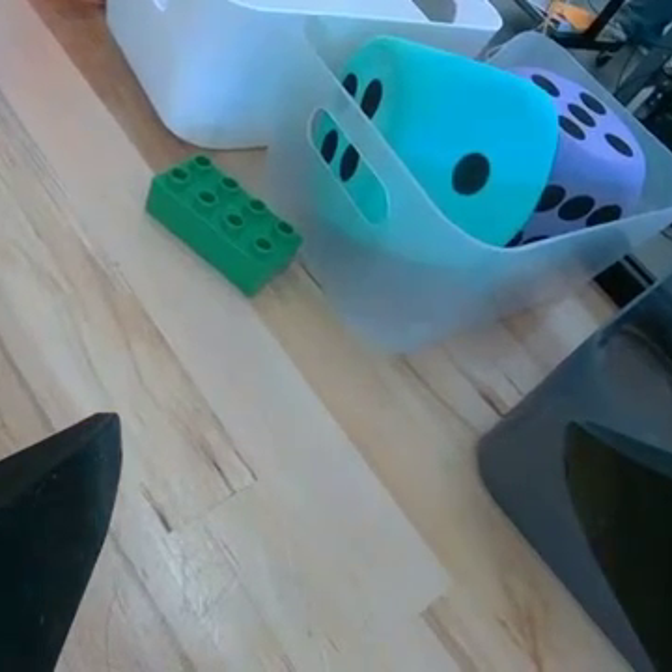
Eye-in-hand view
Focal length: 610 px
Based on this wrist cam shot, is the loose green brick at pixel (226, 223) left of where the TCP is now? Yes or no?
yes
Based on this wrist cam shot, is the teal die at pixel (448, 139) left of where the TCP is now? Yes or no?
no
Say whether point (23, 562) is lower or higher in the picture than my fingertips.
In the picture, point (23, 562) appears lower than the fingertips.
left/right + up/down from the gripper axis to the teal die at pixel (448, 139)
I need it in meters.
It's 0.051 m to the right and 0.045 m up in the gripper's frame.
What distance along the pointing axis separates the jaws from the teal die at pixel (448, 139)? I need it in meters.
About 0.151 m along the axis.
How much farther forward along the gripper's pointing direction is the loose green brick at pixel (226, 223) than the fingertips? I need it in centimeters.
16.3 cm ahead.
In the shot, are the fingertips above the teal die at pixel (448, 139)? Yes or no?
No.
